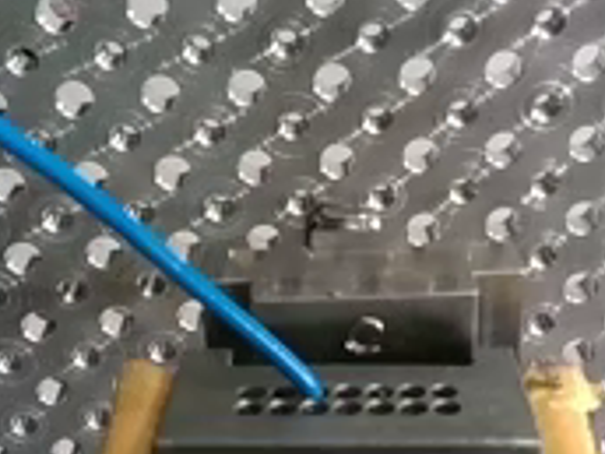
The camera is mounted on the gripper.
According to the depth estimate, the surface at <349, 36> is 24.4 cm from the camera.
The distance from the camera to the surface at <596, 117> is 25.4 cm.
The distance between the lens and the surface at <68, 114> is 25.1 cm.
